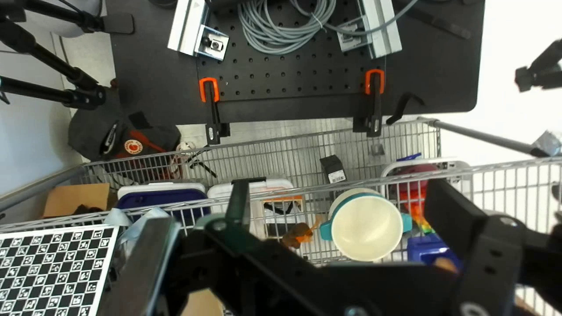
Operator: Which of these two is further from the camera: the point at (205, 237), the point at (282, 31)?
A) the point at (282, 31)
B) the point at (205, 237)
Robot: A
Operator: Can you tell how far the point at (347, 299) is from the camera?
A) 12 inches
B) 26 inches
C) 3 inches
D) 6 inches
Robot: C
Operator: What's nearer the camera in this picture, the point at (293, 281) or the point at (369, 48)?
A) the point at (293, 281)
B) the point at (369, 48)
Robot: A
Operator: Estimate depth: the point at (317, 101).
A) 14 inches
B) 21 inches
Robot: B
